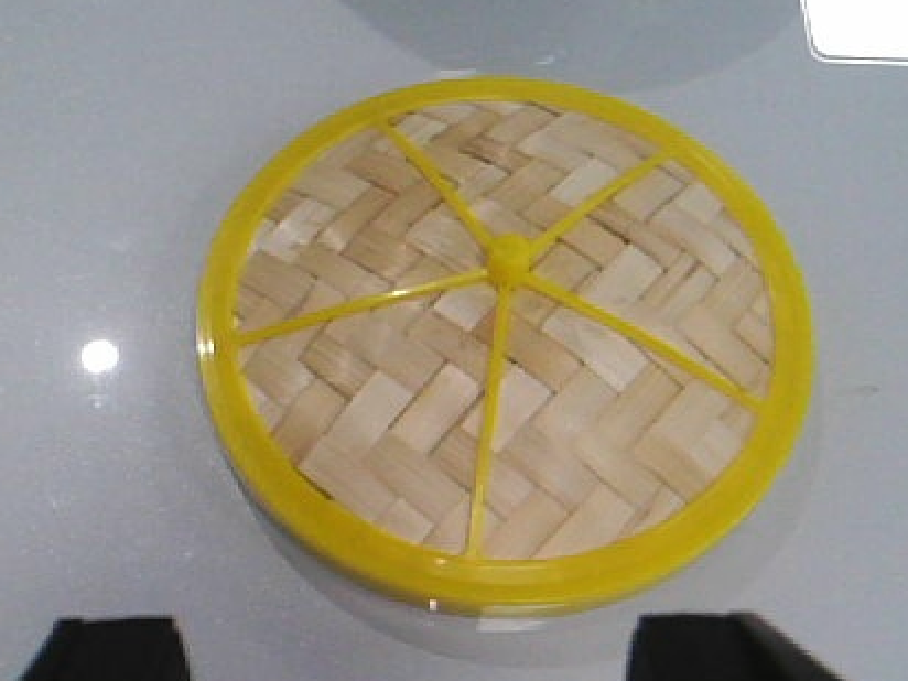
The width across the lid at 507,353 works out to 21.5 centimetres.
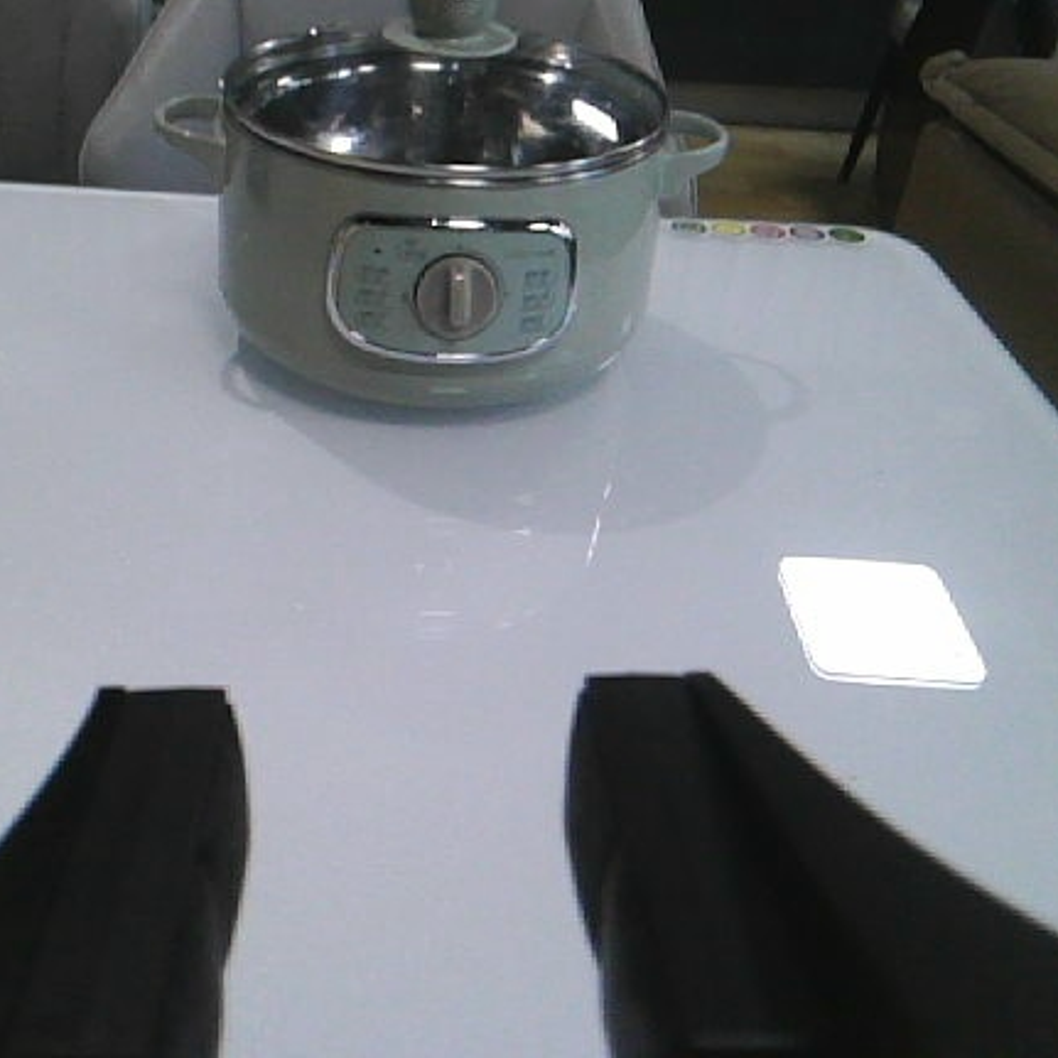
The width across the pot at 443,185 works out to 25.3 centimetres.
